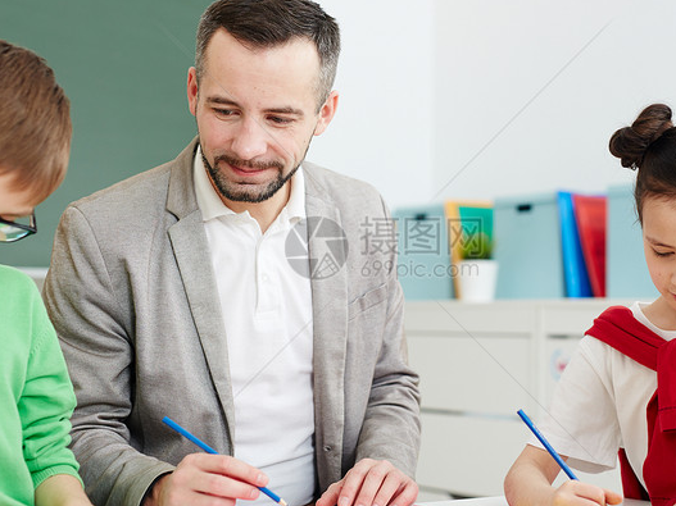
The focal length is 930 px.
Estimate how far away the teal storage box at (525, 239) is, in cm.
235.7
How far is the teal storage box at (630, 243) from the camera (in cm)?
197.0
